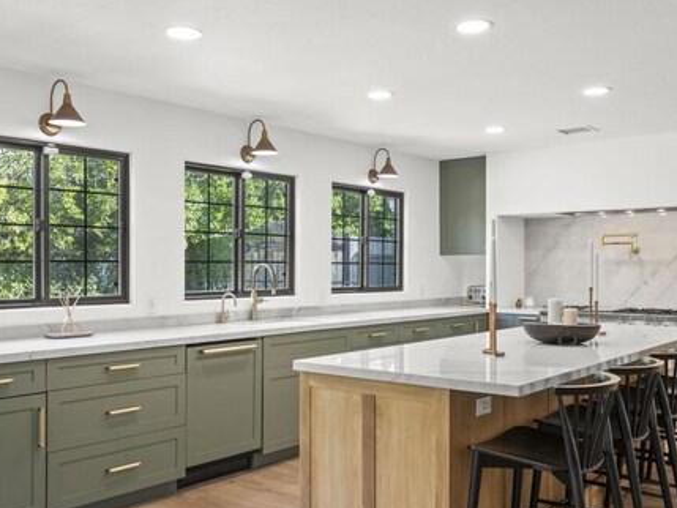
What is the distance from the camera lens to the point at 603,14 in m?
3.23

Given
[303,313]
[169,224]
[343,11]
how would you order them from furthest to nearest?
[303,313], [169,224], [343,11]

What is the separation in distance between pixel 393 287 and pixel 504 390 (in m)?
4.60

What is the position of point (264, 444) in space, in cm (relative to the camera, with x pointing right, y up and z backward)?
(-49, -126, -482)

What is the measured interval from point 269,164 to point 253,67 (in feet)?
5.45

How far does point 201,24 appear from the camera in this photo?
3417 millimetres

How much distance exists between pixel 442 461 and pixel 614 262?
4.71 m

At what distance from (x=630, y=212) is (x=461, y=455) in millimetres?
4557

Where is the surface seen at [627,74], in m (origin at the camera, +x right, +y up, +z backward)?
(1.68, 1.04, -4.24)

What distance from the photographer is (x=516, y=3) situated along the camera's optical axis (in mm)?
3097

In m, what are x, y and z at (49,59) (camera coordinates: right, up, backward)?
(-1.54, 1.04, -3.97)

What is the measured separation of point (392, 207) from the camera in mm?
7186

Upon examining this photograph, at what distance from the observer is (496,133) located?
6.04 m

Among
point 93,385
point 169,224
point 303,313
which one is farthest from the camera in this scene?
point 303,313

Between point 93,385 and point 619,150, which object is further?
point 619,150

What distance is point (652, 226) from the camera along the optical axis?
658 cm

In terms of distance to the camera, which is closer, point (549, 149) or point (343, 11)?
point (343, 11)

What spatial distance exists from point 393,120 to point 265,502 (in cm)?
295

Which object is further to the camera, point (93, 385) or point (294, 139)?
point (294, 139)

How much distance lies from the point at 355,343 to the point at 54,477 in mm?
2405

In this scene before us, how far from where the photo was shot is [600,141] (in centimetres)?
638

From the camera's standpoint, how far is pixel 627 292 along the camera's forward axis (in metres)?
6.69

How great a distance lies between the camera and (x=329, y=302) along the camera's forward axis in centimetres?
621
